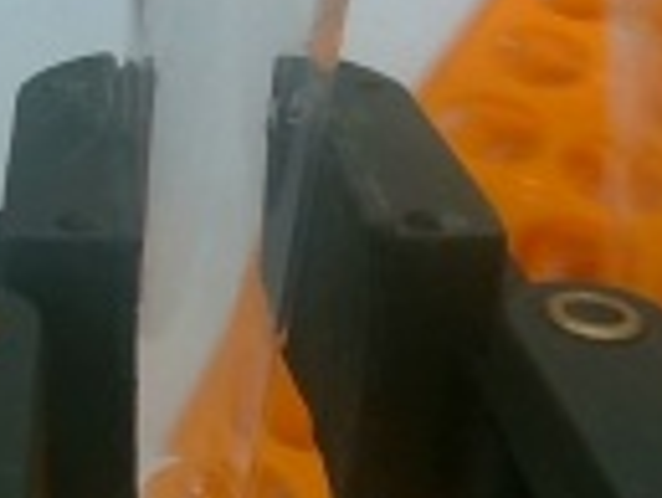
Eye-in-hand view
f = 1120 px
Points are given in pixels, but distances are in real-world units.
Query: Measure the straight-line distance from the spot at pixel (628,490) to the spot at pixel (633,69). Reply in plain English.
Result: Roughly 6.8 in.
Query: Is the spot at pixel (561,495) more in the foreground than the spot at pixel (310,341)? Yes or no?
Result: Yes
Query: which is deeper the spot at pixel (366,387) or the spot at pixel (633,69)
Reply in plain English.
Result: I'd go with the spot at pixel (633,69).
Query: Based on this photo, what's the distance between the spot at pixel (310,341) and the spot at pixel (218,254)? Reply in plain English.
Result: roughly 0.5 in
